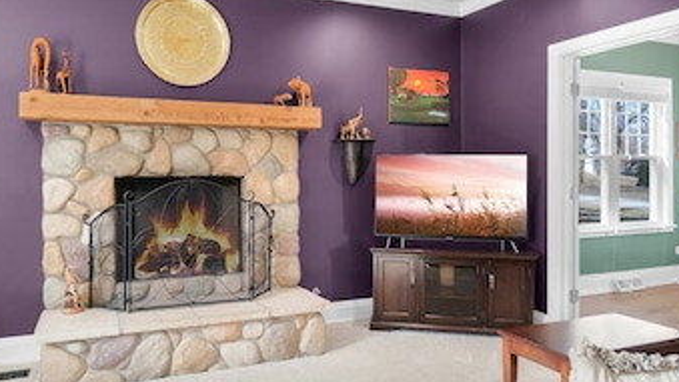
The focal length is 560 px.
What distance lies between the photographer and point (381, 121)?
15.5ft

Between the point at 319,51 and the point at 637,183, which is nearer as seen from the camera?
the point at 319,51

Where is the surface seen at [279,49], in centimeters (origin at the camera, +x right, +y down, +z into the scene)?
(-48, -110, 427)

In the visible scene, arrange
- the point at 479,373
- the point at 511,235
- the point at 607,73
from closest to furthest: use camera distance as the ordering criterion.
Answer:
the point at 479,373, the point at 511,235, the point at 607,73

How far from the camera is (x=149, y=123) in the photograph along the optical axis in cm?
357

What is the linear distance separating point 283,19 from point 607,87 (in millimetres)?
3736

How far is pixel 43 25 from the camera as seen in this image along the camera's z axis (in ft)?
11.4

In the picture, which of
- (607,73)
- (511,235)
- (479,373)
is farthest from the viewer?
(607,73)

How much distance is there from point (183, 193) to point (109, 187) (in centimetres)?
50

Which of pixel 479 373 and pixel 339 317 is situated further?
pixel 339 317

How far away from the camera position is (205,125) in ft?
12.4

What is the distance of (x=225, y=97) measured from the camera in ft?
13.4

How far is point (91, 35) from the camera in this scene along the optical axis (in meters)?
3.60

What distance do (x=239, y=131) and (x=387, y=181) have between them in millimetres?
1210

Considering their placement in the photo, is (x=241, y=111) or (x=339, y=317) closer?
(x=241, y=111)

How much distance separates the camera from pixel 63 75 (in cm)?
341

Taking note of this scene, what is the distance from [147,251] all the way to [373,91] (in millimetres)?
2239

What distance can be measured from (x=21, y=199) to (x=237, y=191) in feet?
4.72

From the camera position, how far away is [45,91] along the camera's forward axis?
129 inches

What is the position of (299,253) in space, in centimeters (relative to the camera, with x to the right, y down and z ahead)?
(-33, 48, 434)

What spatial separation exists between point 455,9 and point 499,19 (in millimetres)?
489

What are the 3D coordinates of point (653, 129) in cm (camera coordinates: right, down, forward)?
(344, -69, 652)

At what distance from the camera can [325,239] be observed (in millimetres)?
4490
